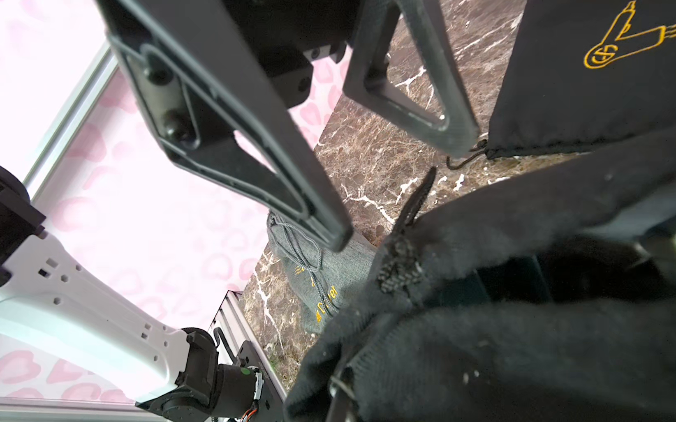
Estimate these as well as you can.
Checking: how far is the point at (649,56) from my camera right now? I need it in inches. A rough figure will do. Roughly 9in.
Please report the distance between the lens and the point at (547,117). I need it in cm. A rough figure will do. Roughly 26cm.
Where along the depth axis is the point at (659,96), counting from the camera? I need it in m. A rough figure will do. Roughly 0.20m.
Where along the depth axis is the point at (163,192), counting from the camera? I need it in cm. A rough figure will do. Roughly 62cm.
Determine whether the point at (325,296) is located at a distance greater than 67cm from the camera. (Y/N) N.
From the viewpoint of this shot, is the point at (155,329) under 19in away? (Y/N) Y.
